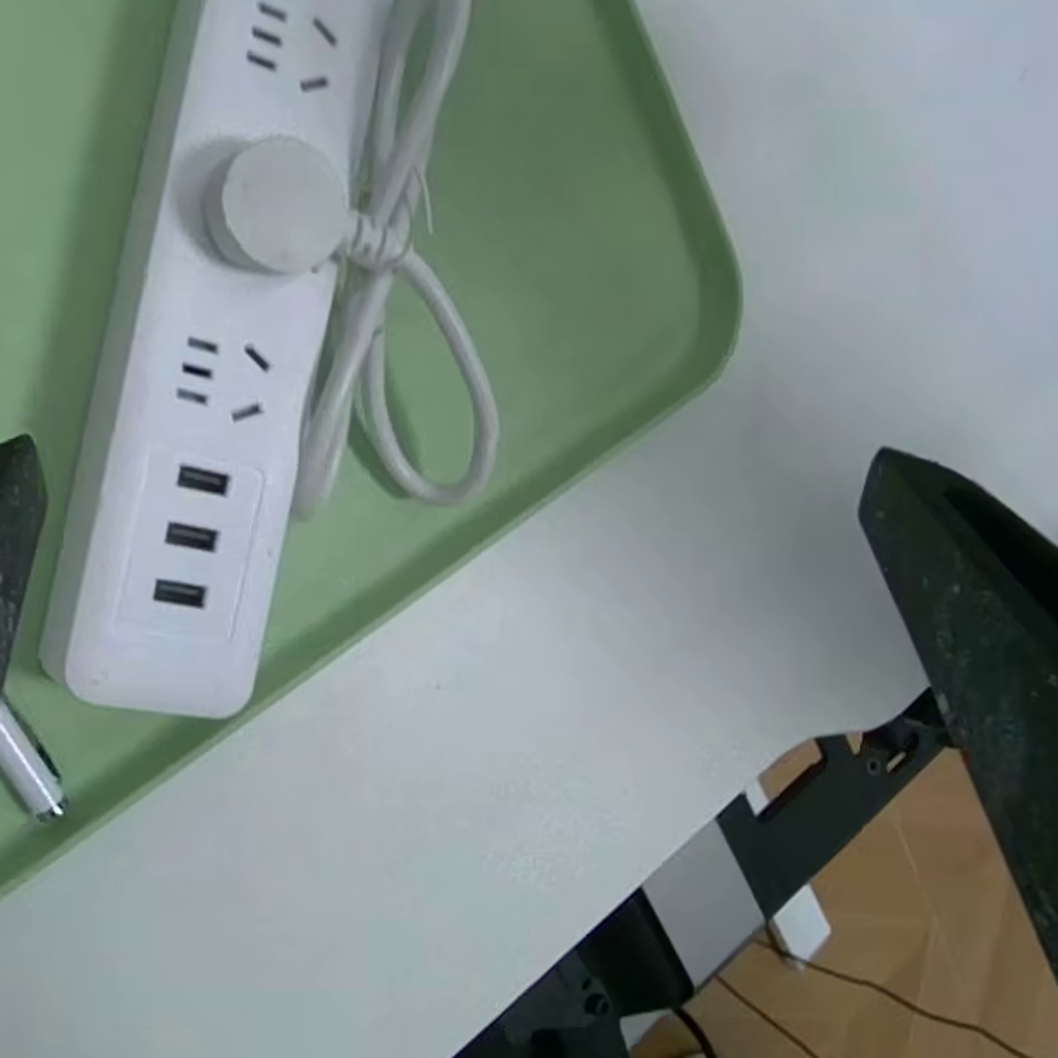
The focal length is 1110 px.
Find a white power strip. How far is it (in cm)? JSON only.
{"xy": [186, 467], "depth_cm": 27.1}
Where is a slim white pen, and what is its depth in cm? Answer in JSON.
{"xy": [18, 754], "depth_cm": 27.9}
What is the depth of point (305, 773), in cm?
32.5
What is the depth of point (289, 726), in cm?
32.2
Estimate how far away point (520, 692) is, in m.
0.357
